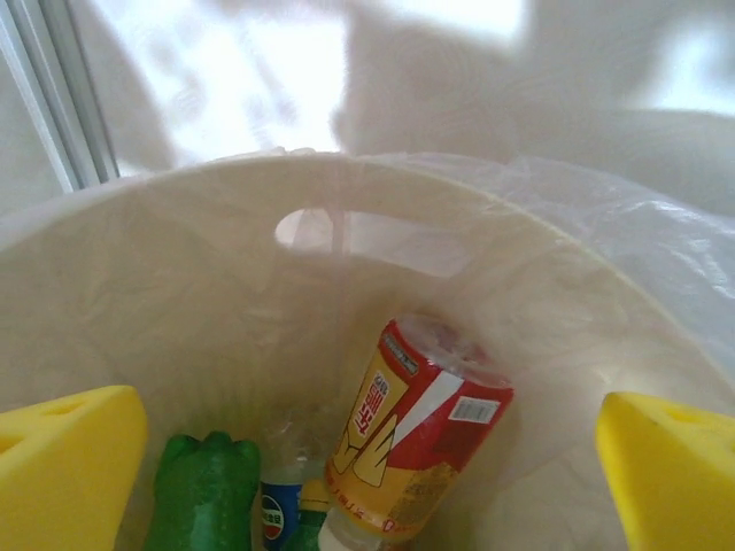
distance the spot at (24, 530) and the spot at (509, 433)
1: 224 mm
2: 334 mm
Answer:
1
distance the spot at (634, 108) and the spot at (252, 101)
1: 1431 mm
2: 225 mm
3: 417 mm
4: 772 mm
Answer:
2
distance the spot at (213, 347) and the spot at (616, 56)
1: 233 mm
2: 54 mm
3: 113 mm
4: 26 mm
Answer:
1
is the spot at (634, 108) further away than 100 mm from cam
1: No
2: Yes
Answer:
2
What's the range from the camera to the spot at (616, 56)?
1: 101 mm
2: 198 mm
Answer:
2
